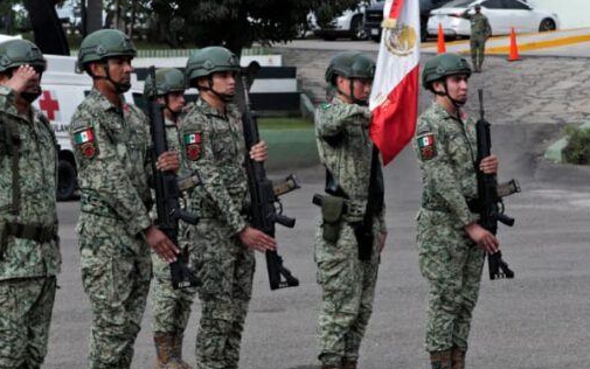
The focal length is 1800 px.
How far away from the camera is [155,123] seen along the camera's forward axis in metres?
9.06

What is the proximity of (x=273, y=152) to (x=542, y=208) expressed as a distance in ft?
30.3

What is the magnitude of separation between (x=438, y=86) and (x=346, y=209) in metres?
1.03

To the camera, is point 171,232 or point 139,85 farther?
point 139,85

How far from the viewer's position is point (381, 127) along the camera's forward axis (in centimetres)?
1110

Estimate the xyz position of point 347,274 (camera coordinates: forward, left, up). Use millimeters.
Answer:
(10005, -293, -505)

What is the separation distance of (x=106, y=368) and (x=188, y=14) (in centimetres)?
3035

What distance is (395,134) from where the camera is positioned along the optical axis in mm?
11257

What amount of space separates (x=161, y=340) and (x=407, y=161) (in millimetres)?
22882

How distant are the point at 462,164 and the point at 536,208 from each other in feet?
52.9

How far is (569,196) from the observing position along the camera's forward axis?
93.1 feet

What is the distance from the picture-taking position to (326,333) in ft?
32.8

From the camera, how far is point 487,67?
43.4 m

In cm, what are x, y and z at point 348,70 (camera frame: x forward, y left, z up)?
(1005, -30, 64)

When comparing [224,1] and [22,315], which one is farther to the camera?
[224,1]

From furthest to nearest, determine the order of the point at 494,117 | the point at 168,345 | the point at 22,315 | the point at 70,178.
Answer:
1. the point at 494,117
2. the point at 70,178
3. the point at 168,345
4. the point at 22,315

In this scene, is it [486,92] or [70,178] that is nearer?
[70,178]

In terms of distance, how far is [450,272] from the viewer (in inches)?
411

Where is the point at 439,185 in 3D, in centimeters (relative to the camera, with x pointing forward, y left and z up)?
(1035, -84, 0)

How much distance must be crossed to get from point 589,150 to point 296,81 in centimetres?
920

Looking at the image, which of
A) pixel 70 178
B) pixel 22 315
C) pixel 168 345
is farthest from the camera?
pixel 70 178

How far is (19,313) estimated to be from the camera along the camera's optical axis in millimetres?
8487

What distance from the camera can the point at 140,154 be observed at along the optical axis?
921 centimetres
